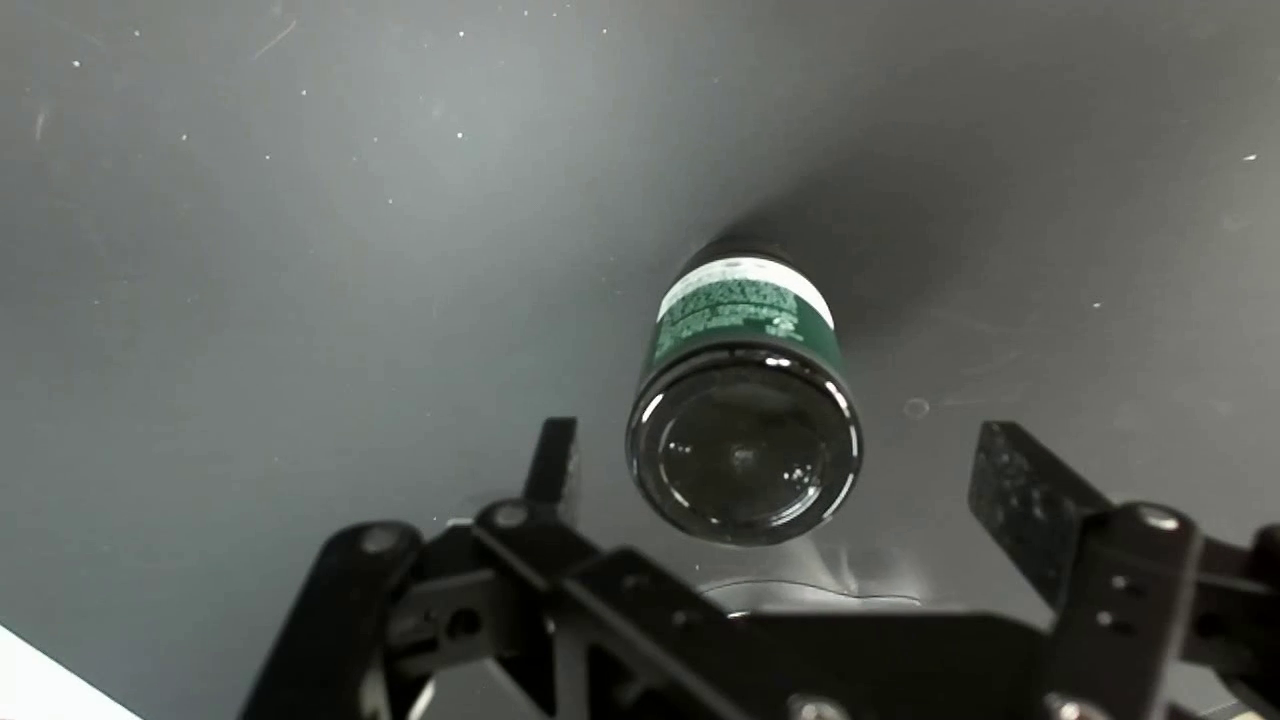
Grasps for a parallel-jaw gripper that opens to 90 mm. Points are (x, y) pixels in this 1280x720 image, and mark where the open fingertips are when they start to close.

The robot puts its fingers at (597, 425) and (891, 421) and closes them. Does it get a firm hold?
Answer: Yes

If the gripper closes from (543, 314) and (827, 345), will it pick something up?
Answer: No

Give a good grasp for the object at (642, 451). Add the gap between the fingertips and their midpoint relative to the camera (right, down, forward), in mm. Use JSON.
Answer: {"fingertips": [[600, 402], [886, 399]], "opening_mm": 83, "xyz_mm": [28, 11, 215]}

